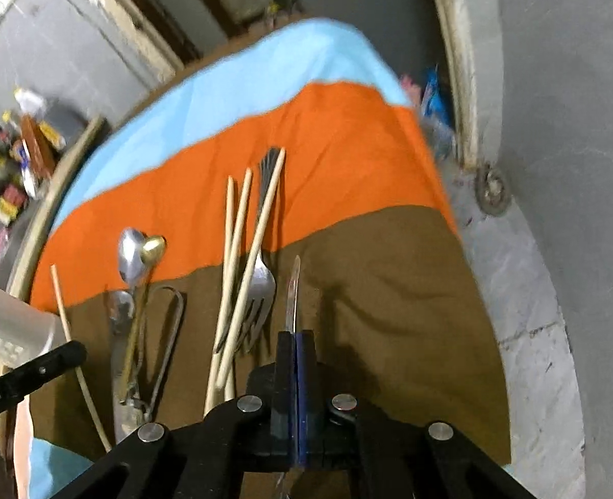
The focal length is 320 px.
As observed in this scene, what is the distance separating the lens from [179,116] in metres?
0.339

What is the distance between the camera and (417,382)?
0.419ft

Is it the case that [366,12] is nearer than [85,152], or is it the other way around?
[85,152]

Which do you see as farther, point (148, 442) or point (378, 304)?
point (378, 304)

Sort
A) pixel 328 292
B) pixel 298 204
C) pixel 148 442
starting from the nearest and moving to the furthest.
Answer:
pixel 148 442 < pixel 328 292 < pixel 298 204

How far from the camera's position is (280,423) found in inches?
2.86

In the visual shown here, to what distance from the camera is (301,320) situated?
160 millimetres

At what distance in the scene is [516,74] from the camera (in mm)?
579

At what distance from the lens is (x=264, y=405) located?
79mm

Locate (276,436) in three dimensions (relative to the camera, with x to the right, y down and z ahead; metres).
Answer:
(-0.007, 0.048, 0.070)

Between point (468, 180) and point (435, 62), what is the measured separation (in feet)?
1.550

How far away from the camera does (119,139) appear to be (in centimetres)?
39.4

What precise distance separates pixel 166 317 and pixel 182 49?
791 millimetres

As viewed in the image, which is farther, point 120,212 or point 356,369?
point 120,212

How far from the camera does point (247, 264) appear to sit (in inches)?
7.31

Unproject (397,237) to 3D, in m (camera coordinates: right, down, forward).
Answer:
(0.051, -0.007, 0.171)

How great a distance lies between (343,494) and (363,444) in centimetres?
7.9

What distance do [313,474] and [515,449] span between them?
30.87 inches

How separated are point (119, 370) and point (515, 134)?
1.020 m

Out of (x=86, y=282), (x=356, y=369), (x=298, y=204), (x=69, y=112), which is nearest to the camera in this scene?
(x=356, y=369)

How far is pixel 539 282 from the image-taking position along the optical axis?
2.378 feet

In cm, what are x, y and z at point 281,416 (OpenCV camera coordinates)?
(-0.6, 4.4, 7.4)

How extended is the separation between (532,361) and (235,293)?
0.828 m
